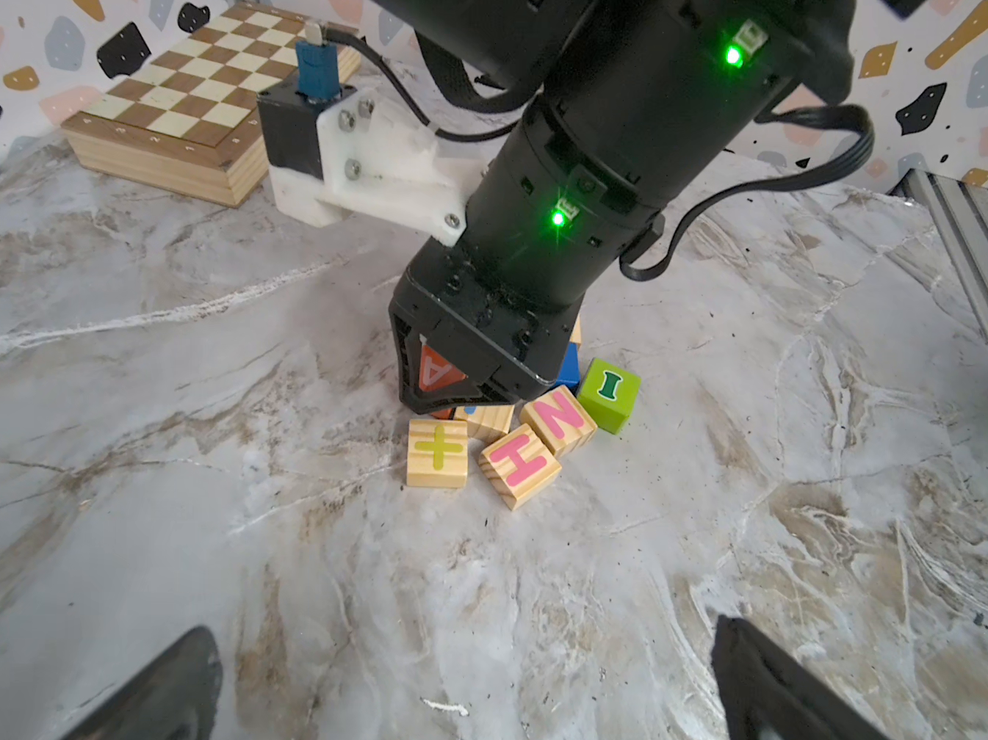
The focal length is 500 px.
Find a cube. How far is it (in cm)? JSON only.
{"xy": [438, 459], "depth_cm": 24.0}
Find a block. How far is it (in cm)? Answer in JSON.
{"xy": [521, 465], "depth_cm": 24.3}
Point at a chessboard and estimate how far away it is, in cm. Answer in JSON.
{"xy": [168, 132], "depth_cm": 33.7}
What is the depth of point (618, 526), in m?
0.247
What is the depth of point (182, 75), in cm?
38.1
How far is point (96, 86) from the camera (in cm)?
44.0
